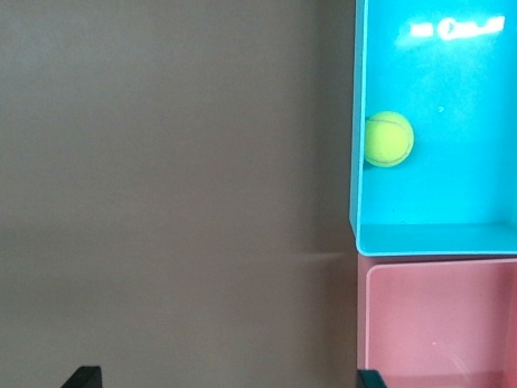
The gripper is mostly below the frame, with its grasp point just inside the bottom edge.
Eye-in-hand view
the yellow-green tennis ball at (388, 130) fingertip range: 43.7 cm
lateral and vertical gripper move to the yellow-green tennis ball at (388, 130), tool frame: right: 17.1 cm, up: 12.7 cm
